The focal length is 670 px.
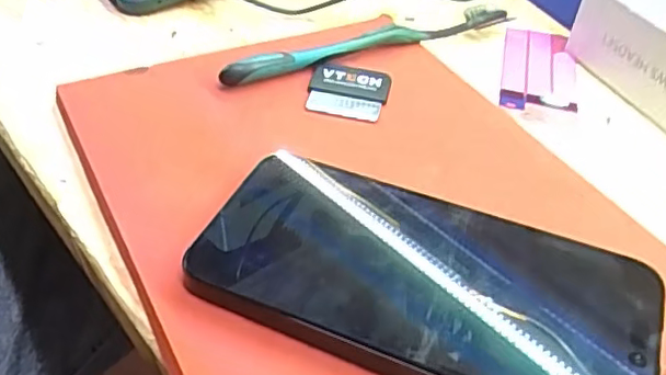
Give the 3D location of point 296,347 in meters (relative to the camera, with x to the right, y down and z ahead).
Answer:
(-0.013, 0.054, 0.227)

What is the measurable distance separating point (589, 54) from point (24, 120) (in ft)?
0.971

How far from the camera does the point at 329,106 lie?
32.8 centimetres

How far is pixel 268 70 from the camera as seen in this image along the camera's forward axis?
0.334 meters

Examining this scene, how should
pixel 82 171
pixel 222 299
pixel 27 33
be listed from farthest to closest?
pixel 27 33 → pixel 82 171 → pixel 222 299

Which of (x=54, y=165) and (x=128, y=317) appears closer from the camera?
(x=128, y=317)

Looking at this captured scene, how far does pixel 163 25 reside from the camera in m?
0.386

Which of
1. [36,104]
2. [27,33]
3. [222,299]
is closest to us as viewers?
[222,299]

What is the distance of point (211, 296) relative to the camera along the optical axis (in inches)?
9.19

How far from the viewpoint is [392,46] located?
369mm

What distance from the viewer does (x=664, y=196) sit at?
30.4 centimetres

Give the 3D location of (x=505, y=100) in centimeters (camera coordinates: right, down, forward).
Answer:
(9.0, -4.6, 35.4)

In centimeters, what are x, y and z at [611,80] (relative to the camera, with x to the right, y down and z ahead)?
(14.9, -5.7, 36.2)

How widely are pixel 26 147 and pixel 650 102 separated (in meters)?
0.303

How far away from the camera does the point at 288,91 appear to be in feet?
1.102

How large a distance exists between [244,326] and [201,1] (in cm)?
24.3

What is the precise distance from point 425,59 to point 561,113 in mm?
76

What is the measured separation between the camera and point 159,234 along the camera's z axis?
0.256 m

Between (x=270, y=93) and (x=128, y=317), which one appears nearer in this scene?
(x=128, y=317)

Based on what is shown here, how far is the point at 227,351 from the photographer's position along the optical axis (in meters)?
0.224

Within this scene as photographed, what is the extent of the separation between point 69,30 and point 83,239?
0.165 metres

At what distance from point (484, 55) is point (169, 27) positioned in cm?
19.1

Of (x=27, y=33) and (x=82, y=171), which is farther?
(x=27, y=33)
